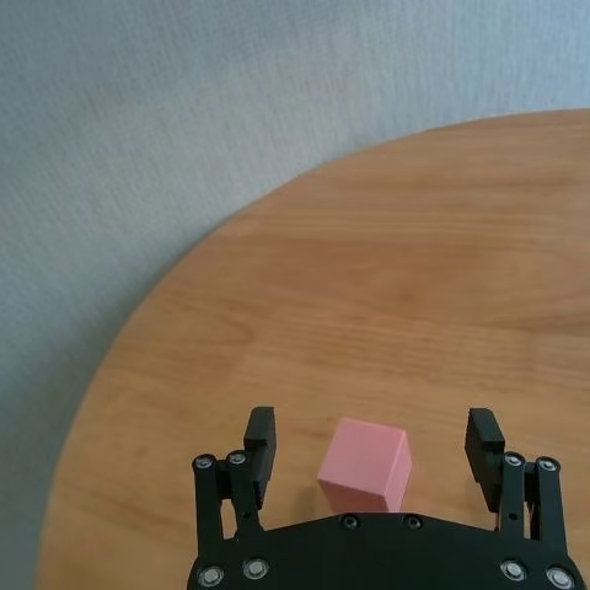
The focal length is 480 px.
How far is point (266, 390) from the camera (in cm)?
27.9
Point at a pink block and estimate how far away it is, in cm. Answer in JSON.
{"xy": [366, 466], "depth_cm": 19.7}
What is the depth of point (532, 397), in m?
0.240
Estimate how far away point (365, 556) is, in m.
0.103
